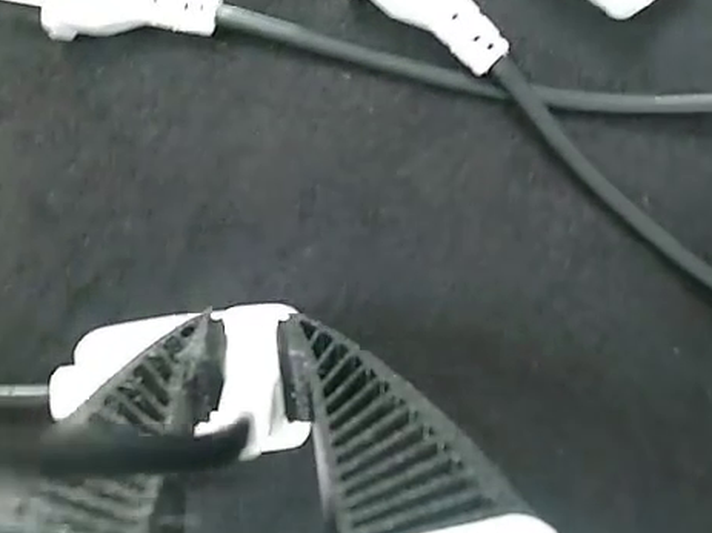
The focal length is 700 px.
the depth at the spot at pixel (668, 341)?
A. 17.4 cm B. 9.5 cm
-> A. 17.4 cm
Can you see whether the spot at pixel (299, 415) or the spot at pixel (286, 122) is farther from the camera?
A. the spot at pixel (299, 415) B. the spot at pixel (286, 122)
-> B. the spot at pixel (286, 122)
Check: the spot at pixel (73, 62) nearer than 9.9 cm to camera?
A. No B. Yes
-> A. No
